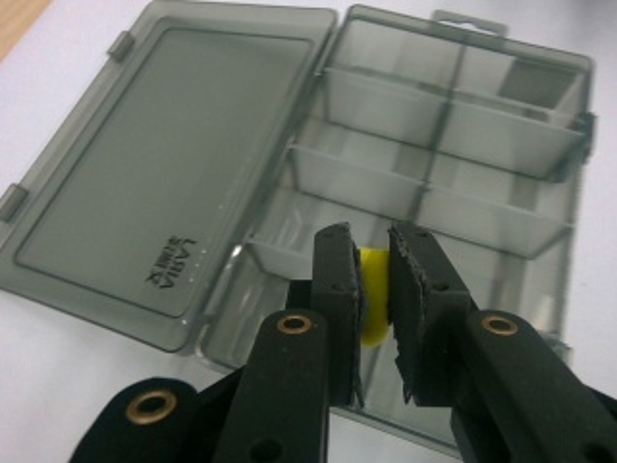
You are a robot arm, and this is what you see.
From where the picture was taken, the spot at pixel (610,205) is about twenty-two centimetres away.
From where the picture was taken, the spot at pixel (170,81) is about twenty-six centimetres away.
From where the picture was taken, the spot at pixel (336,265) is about nine centimetres away.
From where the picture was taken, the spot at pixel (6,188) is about twenty-five centimetres away.
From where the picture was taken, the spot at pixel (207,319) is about seventeen centimetres away.
